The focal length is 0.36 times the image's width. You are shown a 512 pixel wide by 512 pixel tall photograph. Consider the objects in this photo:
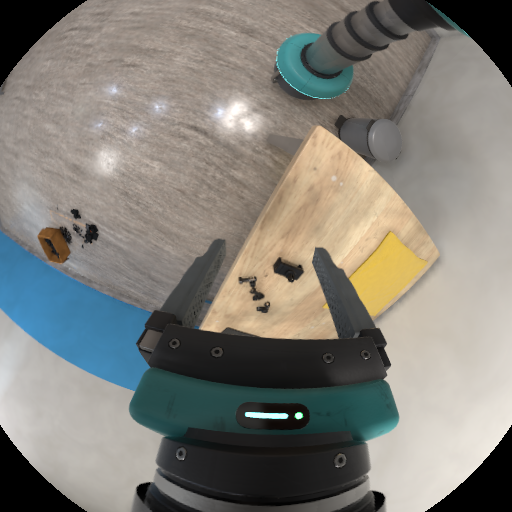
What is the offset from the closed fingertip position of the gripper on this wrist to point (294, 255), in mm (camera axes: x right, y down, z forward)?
(78, 3, 262)

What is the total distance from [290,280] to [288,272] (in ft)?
0.065

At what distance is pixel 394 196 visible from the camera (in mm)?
335

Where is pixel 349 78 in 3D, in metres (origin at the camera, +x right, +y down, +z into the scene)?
(0.406, -0.771, 0.460)

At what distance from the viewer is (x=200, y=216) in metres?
1.292

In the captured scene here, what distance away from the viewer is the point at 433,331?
421 millimetres

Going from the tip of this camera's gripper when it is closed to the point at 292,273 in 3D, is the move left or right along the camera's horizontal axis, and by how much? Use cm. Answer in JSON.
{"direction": "right", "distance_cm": 7.0}

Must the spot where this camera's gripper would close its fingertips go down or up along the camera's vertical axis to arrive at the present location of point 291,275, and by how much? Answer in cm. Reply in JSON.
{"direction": "down", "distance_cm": 4.8}

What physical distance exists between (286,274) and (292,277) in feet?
0.058

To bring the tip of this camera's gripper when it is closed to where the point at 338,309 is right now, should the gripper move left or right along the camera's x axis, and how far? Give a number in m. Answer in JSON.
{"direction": "right", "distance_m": 0.035}

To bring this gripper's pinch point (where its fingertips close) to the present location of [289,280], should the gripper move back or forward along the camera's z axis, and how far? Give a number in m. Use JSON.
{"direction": "forward", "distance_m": 0.239}

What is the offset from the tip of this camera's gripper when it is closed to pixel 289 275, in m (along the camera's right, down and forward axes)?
(0.063, 0.049, 0.246)

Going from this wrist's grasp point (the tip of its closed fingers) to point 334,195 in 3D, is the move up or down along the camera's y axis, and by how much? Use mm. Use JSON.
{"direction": "up", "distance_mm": 118}

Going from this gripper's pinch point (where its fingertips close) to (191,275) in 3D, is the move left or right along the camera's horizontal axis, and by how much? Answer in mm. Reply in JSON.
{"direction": "left", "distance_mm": 52}

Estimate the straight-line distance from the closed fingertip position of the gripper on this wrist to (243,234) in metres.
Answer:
1.260

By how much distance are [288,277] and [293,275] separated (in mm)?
12

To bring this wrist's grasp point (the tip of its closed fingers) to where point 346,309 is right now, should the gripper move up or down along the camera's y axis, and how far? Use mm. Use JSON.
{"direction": "down", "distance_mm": 33}

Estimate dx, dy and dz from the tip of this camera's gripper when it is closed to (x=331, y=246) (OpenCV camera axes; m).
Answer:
(0.169, -0.018, 0.251)

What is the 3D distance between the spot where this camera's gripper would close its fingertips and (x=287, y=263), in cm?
28.5

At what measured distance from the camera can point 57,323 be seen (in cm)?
104.4
